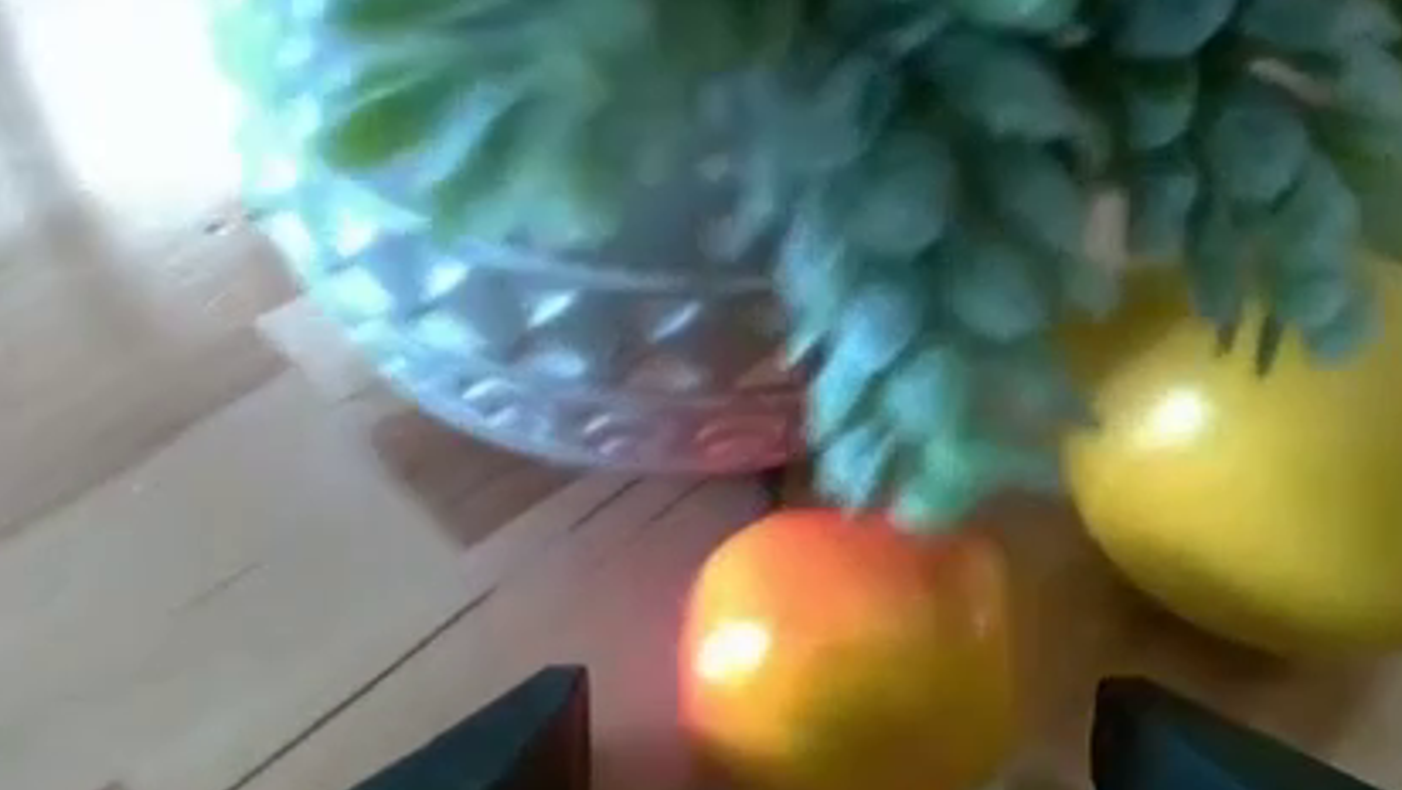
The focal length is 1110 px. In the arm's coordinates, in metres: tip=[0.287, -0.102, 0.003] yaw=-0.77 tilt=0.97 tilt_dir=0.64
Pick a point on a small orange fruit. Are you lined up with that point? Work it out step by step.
Small orange fruit: at (842, 665)
Going straight down, the gripper lands at: (840, 723)
Gap right in the image ≈ -0.005 m
Gap up in the image ≈ -0.002 m
Image right, in the arm's axes = (cos(yaw), sin(yaw)) = (cos(-0.77), sin(-0.77)) = (0.718, -0.696)
Image up, in the arm's axes = (-sin(yaw), cos(yaw)) = (0.696, 0.718)
Move = gap right · image right + gap up · image up = -0.005 · (0.718, -0.696) + (-0.002) · (0.696, 0.718) = (-0.005, 0.002) m
Target = tip + move = (0.287, -0.102) + (-0.005, 0.002) = (0.282, -0.100) m
Distance to move = √((-0.005)² + 0.002²) = 0.005 m
Lined up (within 0.02 m)? 0.005 < 0.02, so yes
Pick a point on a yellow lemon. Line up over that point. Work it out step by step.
Yellow lemon: at (1362, 468)
Going straight down, the gripper lands at: (840, 723)
Gap right in the image ≈ 0.040 m
Gap up in the image ≈ 0.015 m
Image right, in the arm's axes = (cos(yaw), sin(yaw)) = (cos(-0.77), sin(-0.77)) = (0.718, -0.696)
Image up, in the arm's axes = (-sin(yaw), cos(yaw)) = (0.696, 0.718)
Move = gap right · image right + gap up · image up = 0.040 · (0.718, -0.696) + 0.015 · (0.696, 0.718) = (0.039, -0.017) m
Target = tip + move = (0.287, -0.102) + (0.039, -0.017) = (0.326, -0.119) m
Distance to move = √(0.039² + (-0.017)²) = 0.043 m
Lined up before the move (within 0.02 m)? 0.043 ≥ 0.02, so no
